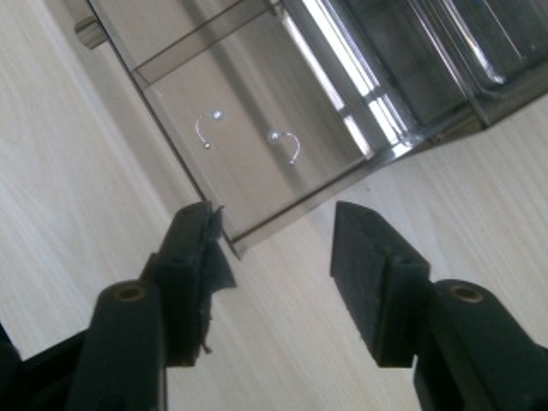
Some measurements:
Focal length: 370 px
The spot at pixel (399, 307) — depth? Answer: Approx. 7.6 centimetres.
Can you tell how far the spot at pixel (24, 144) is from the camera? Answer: Approx. 20.7 centimetres.
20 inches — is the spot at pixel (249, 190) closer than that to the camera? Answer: Yep.
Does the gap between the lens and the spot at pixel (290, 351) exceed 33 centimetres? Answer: Nope.
